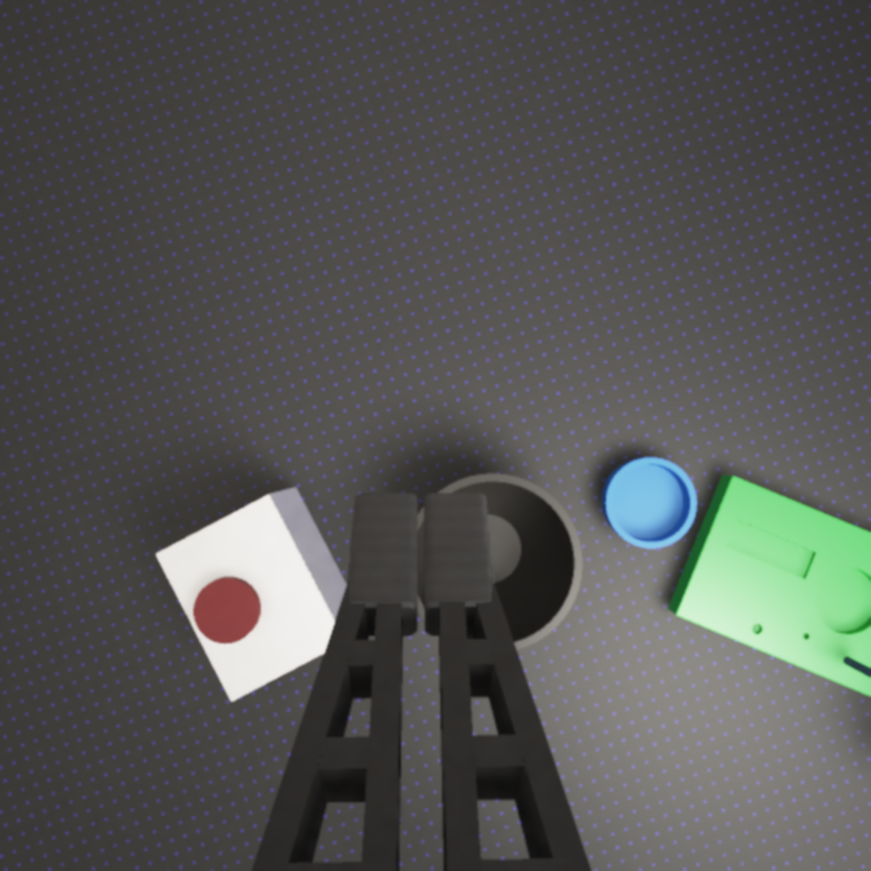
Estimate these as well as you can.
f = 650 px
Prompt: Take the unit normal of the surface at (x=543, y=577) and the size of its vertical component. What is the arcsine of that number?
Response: 32 degrees

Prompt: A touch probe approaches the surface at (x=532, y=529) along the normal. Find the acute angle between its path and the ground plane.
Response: 39 degrees

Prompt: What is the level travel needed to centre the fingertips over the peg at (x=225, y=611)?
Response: 0.16 meters

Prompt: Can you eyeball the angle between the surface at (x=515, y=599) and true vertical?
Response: 36 degrees

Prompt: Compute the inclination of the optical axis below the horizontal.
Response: 89 degrees

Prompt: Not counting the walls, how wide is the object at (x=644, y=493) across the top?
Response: 0.06 meters

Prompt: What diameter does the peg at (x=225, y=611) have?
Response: 0.04 meters

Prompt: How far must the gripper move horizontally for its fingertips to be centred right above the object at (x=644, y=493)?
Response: 0.16 meters

